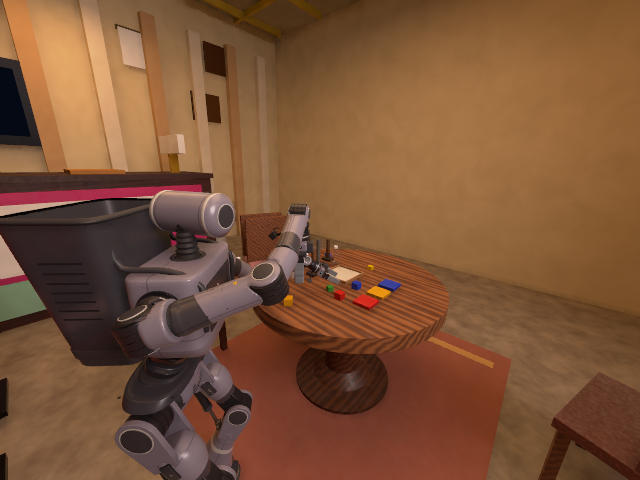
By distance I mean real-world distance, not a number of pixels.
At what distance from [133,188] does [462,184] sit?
4131 mm

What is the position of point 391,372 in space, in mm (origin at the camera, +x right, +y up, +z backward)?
(540, -1001, -1942)

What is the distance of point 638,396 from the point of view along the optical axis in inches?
48.89

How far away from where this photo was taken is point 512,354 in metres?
2.17

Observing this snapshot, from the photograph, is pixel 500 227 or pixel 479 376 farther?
pixel 500 227

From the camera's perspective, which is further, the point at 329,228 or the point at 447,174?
the point at 329,228

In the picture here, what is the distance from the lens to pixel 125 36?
3565 millimetres

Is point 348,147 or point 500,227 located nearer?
point 500,227

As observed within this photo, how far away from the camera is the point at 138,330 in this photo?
0.54 m

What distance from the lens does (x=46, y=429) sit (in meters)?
1.49

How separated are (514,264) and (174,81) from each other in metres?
5.77

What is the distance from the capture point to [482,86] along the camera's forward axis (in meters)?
3.26

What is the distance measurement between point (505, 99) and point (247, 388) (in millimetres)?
4124

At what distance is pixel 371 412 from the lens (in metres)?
1.62

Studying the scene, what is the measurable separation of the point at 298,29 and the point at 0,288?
224.57 inches

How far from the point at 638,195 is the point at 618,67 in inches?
50.52

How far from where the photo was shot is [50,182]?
235.4 cm

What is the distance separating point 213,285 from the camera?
2.511 feet

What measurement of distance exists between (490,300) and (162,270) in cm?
345.7

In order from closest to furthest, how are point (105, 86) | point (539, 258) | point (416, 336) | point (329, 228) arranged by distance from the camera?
1. point (416, 336)
2. point (539, 258)
3. point (105, 86)
4. point (329, 228)

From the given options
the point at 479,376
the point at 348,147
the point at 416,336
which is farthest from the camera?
the point at 348,147

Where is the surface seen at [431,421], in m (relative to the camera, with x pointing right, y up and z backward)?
(0.683, -1.112, -1.575)

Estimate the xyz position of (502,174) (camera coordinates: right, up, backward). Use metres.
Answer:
(2.345, 0.842, -3.304)
